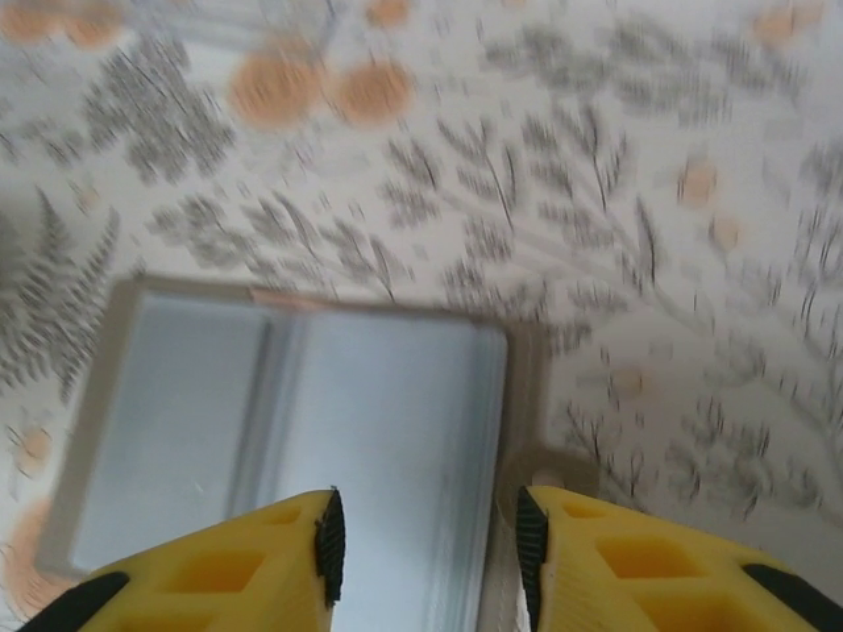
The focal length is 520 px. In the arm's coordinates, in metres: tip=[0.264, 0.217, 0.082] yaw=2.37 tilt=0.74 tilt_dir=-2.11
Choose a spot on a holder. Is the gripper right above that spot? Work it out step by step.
Holder: at (291, 421)
Going straight down, the gripper lands at: (475, 492)
Gap right in the image ≈ -0.056 m
Gap up in the image ≈ 0.021 m
Image right, in the arm's axes = (cos(yaw), sin(yaw)) = (cos(2.37), sin(2.37)) = (-0.717, 0.697)
Image up, in the arm's axes = (-sin(yaw), cos(yaw)) = (-0.697, -0.717)
Move = gap right × image right + gap up × image up = -0.056 × (-0.717, 0.697) + 0.021 × (-0.697, -0.717) = (0.026, -0.054) m
Target = tip + move = (0.264, 0.217) + (0.026, -0.054) = (0.290, 0.163) m
Length of the move = √(0.026² + (-0.054)²) = 0.060 m
Lined up (within 0.02 m)? 0.060 ≥ 0.02, so no
